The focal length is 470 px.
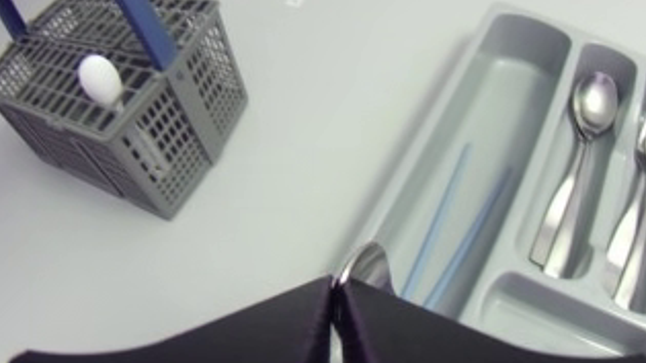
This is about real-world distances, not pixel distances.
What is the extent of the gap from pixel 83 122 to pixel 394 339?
29.6 centimetres

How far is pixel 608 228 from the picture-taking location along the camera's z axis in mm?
292

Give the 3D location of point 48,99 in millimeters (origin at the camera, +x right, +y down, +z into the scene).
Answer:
(-217, -62, 318)

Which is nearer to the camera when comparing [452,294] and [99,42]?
[452,294]

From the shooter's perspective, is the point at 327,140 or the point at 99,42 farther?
the point at 327,140

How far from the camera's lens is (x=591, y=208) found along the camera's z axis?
317 millimetres

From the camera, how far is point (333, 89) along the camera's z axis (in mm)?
437

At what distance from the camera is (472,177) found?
0.36 m

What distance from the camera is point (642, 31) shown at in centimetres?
42.8

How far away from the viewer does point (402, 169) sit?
1.044 feet

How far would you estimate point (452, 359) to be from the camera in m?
0.06

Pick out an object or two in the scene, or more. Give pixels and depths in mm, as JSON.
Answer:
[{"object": "organizer", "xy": [482, 66], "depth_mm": 397}]

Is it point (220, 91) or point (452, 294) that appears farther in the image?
point (220, 91)

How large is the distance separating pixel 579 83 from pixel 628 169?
0.09m

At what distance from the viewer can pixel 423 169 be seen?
341 mm

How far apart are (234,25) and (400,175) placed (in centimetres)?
30.9

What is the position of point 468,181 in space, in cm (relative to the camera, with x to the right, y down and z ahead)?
(11.6, 0.0, 35.9)

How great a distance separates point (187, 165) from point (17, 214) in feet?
0.72
